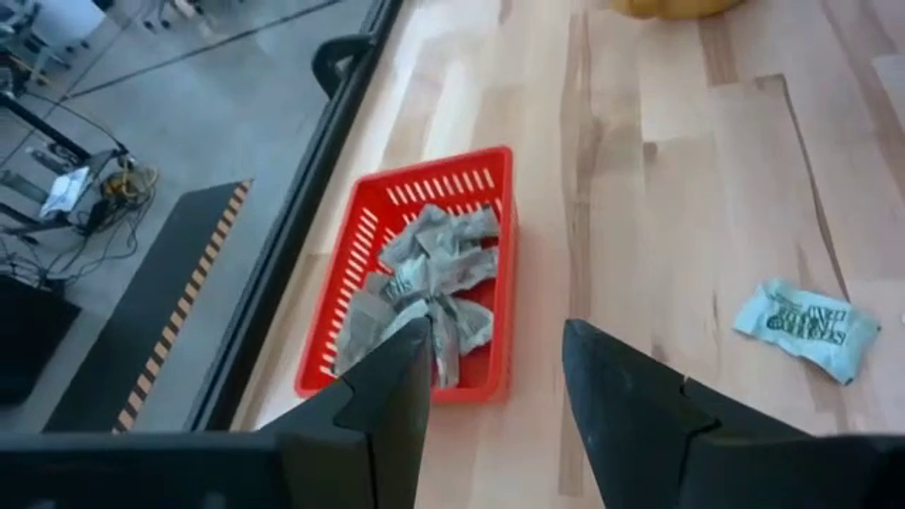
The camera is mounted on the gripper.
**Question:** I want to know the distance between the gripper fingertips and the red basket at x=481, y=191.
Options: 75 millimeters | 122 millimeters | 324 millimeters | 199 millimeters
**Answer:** 199 millimeters

